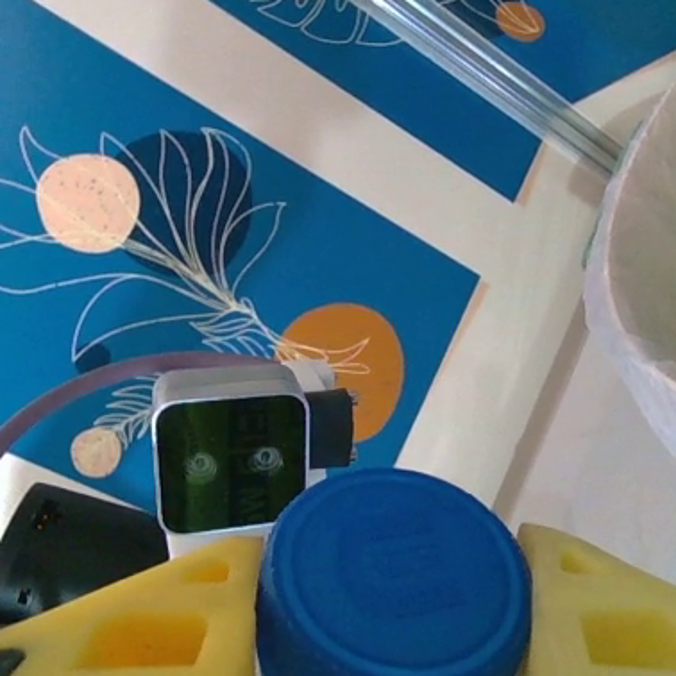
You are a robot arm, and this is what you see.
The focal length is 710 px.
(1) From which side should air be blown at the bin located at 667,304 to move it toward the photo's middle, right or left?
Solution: right
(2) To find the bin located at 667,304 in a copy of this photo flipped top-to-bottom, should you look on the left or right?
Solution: right
